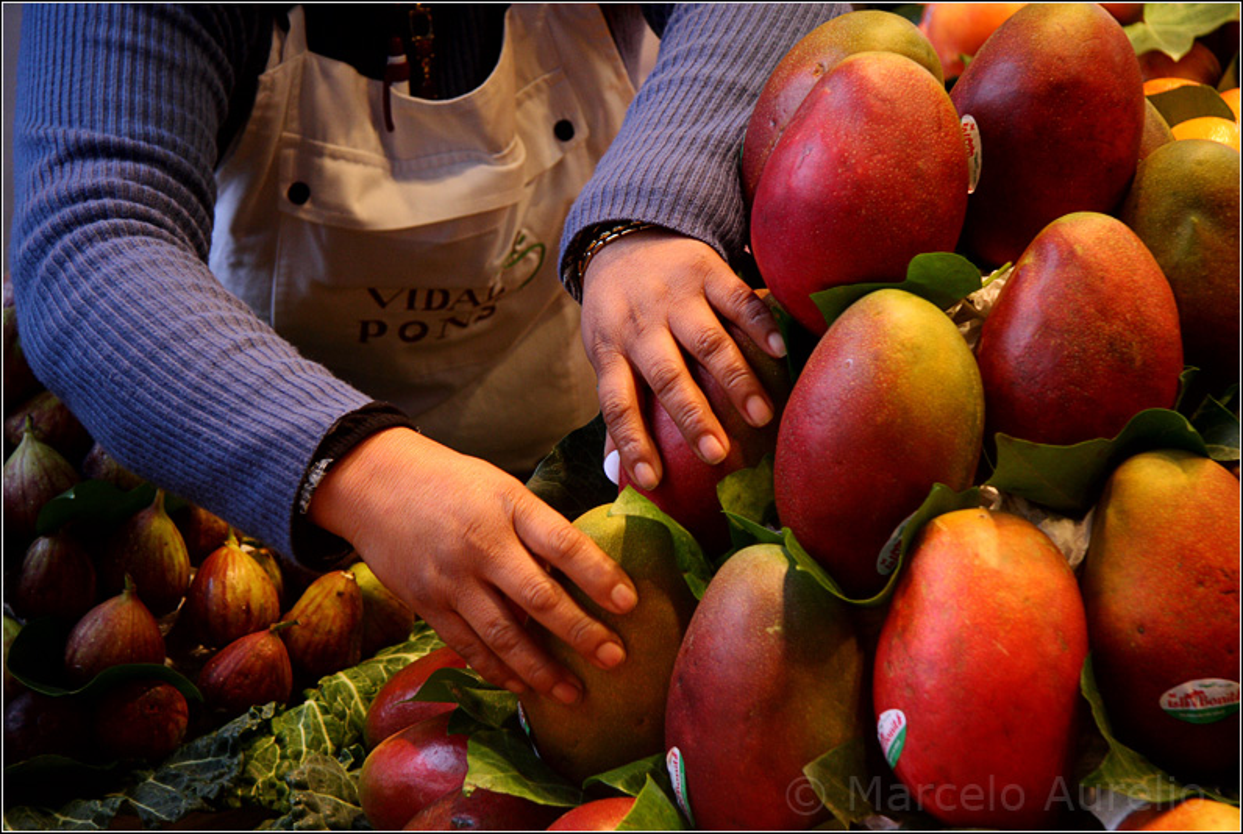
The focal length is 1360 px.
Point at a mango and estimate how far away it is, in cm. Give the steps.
Location: (1168, 609)
Edges: (1159, 450), (1178, 775)
Size in pixels = sqrt((1178 - 1159)**2 + (775 - 450)**2) = 326 px
Actual size ~ 13.4 cm
Depth = focal length * actual size / size in pixels = 1360 * 13.4 / 326 = 55.9 cm
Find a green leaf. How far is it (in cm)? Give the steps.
Location: (1086, 461)
Edges: (989, 484), (1195, 430)
Size in pixels = sqrt((1195 - 989)**2 + (484 - 430)**2) = 213 px
Actual size ~ 9.2 cm
Depth = focal length * actual size / size in pixels = 1360 * 9.2 / 213 = 58.7 cm
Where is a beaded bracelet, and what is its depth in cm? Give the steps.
Location: (606, 241)
Edges: (578, 264), (641, 220)
Size in pixels = sqrt((641 - 578)**2 + (264 - 220)**2) = 77 px
Actual size ~ 4.7 cm
Depth = focal length * actual size / size in pixels = 1360 * 4.7 / 77 = 83.0 cm
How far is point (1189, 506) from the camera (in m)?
0.56
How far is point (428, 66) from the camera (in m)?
1.14
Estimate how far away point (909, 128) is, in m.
0.63
